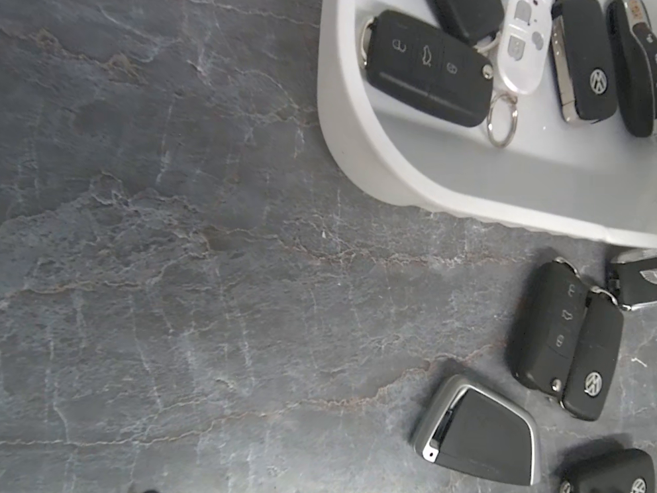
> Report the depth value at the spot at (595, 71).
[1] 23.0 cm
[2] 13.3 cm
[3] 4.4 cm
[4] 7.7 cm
1
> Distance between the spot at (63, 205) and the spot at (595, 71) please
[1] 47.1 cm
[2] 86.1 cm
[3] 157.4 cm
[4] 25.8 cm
4
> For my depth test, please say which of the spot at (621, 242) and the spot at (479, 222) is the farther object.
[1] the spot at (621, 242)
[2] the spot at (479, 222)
2
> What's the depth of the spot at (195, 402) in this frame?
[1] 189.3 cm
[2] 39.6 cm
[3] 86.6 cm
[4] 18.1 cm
4
